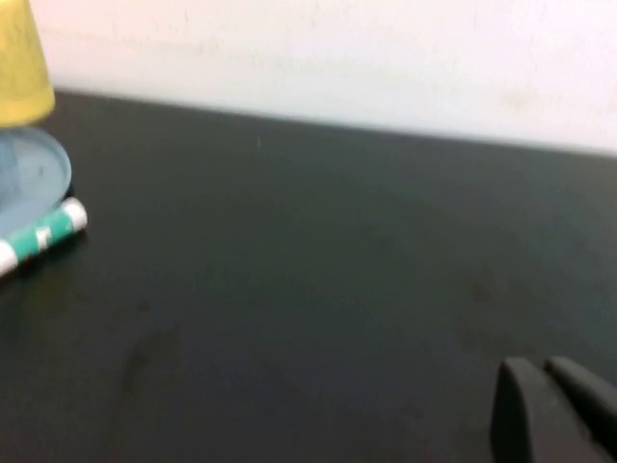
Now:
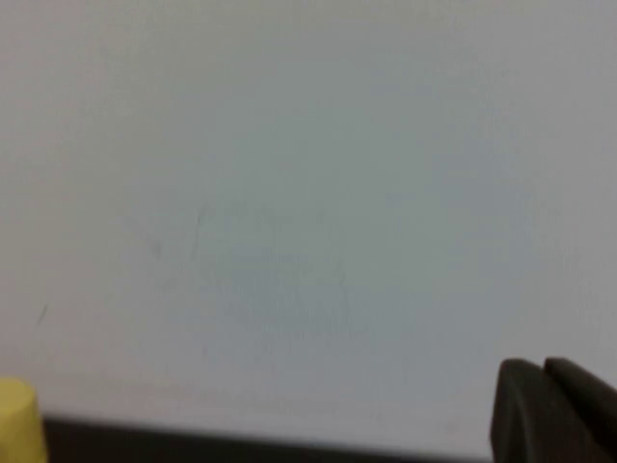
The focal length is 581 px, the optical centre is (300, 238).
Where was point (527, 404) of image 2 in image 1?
on the gripper
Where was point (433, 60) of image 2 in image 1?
out of view
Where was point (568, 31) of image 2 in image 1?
out of view
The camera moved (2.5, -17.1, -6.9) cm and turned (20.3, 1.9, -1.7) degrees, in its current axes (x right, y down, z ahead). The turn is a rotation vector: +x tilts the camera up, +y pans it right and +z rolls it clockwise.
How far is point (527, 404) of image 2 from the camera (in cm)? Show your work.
Match in image 1: it moves with the camera, so can't triangulate
Estimated depth ~ 9.4 cm
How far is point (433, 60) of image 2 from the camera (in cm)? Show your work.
Match in image 1: out of view, so can't triangulate
Estimated depth ~ 44.7 cm
